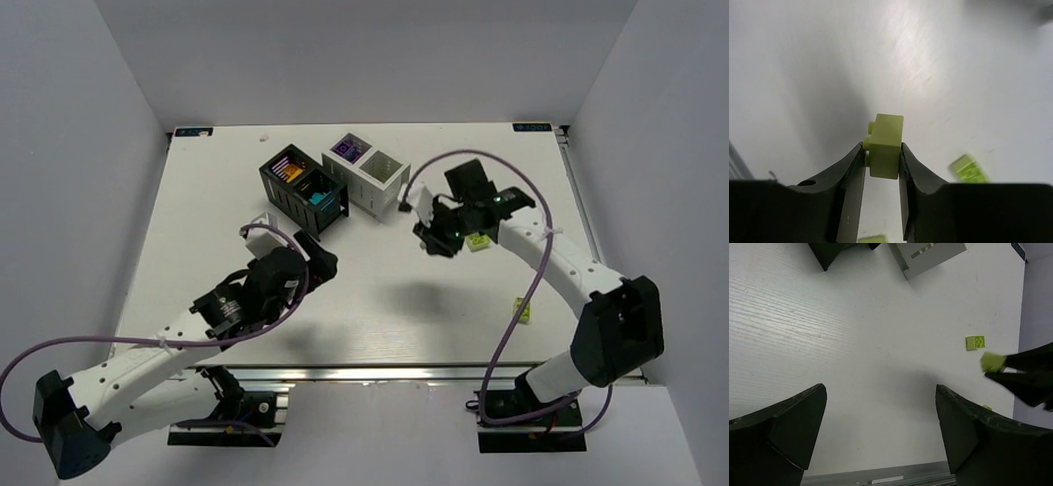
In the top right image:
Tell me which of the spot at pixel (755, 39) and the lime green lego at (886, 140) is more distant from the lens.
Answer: spot at pixel (755, 39)
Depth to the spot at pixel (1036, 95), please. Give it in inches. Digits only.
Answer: 11
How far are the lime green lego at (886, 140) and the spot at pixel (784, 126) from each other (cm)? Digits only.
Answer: 20
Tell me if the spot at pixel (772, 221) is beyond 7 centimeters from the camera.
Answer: No.
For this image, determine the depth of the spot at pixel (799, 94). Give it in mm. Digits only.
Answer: 255
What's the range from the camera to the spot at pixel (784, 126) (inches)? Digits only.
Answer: 10
